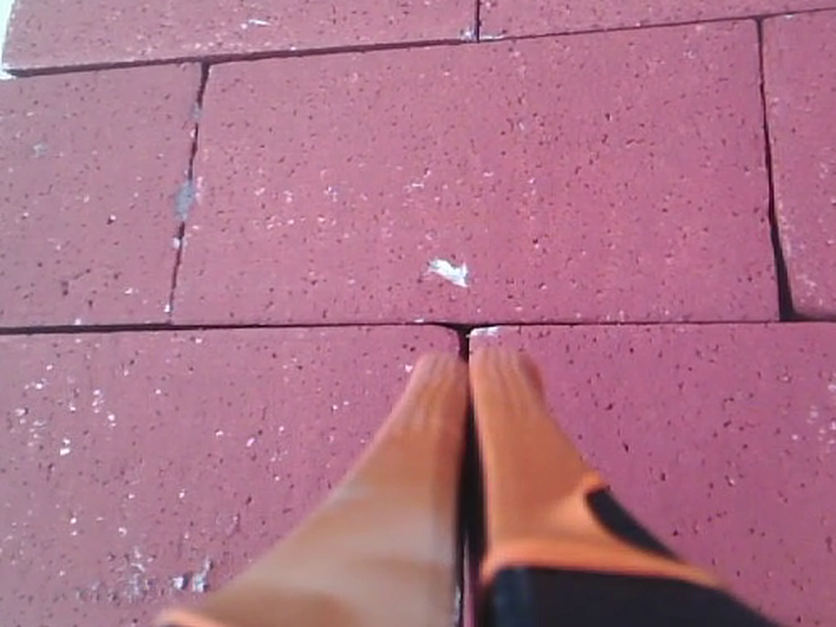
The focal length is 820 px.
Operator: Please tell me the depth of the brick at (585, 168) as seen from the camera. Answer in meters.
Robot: About 0.319 m.
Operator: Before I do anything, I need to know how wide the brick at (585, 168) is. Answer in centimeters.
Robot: Around 11.6 cm across.
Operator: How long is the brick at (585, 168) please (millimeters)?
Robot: Roughly 232 mm at its longest.
